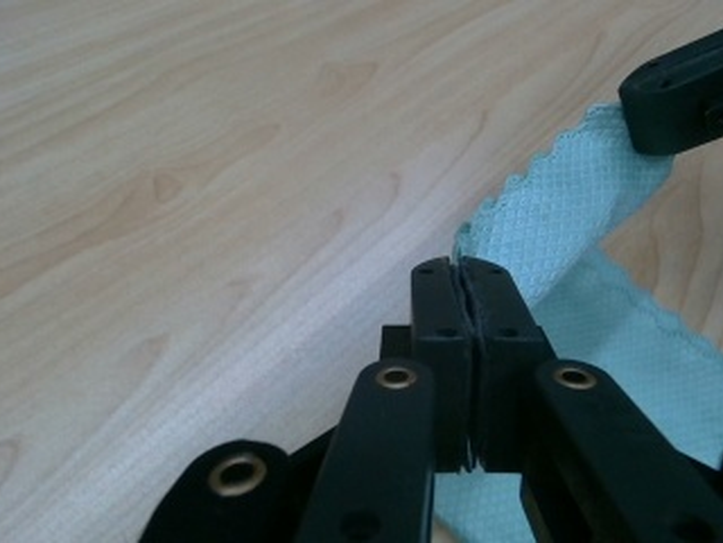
depth separation the cloth at (559, 209) to the spot at pixel (5, 96): 10.9 centimetres
depth to the spot at pixel (608, 297): 18.7 centimetres
the spot at pixel (457, 209) camera depth: 21.4 centimetres
point-to-point distance the spot at pixel (362, 261)–the cloth at (559, 209): 8.8 centimetres
the spot at pixel (269, 261) depth from viewpoint: 19.8 centimetres
range to the spot at pixel (362, 261): 19.9 centimetres
the spot at pixel (14, 152) to the spot at pixel (46, 453) straight line: 13.3 centimetres
